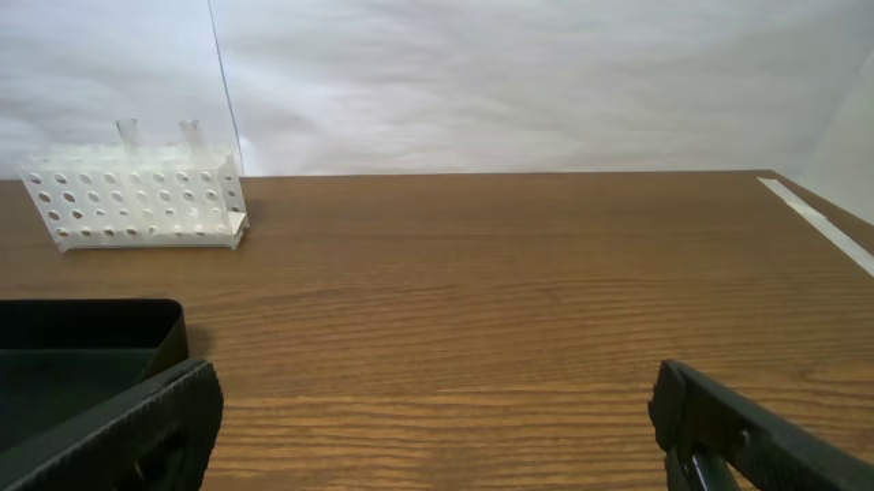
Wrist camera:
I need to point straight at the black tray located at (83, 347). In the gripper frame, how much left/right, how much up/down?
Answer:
Left: 268 millimetres, down: 149 millimetres
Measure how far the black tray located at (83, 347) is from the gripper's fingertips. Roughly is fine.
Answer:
Around 356 millimetres
